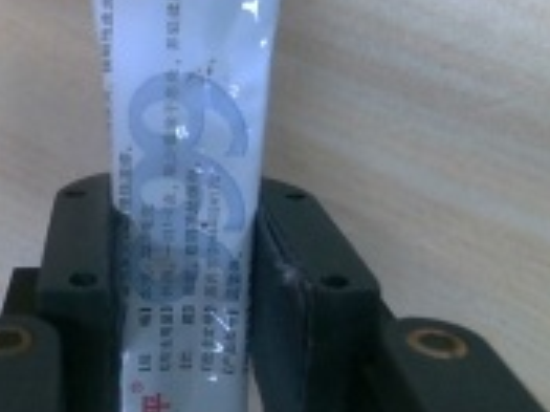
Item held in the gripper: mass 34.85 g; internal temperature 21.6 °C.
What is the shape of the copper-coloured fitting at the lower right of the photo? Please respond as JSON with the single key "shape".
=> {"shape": "ring"}
Which one's further back, point column 67, row 121 or point column 95, row 350?
=> point column 67, row 121
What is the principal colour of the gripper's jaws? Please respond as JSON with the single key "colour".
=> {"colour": "black"}
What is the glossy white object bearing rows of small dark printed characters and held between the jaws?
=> A printed tube or packet
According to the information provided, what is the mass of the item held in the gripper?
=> 34.85 g
